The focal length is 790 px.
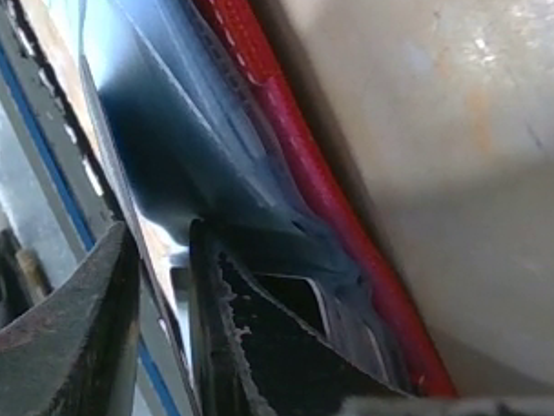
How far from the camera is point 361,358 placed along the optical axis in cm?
11.1

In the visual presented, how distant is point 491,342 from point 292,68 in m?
0.041

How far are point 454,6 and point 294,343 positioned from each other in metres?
0.041

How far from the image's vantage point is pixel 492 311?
0.289ft

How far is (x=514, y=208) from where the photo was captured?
0.252 ft

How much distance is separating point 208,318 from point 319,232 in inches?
0.73

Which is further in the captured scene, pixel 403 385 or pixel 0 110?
pixel 0 110

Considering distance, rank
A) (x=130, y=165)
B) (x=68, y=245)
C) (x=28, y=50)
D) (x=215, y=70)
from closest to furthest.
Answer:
(x=215, y=70), (x=130, y=165), (x=28, y=50), (x=68, y=245)

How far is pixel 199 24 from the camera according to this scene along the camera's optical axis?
104 mm

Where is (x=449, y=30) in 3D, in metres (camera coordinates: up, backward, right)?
(0.016, -0.072, 0.015)

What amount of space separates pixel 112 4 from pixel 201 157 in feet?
0.092

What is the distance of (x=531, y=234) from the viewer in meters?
0.077

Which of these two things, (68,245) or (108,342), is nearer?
(108,342)

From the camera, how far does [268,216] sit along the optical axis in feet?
0.367

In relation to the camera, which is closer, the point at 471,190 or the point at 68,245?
the point at 471,190

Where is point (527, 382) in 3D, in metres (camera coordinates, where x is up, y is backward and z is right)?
(-0.018, -0.089, 0.026)

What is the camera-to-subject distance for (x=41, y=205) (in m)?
0.431

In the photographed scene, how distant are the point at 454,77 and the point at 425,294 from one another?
0.111ft

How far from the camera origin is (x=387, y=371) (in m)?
0.108

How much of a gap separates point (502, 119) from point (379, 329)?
43 mm

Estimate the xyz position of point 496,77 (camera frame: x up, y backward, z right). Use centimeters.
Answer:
(1.1, -7.0, 1.9)

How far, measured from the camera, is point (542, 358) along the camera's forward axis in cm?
8.5

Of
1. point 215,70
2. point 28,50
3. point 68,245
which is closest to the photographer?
point 215,70
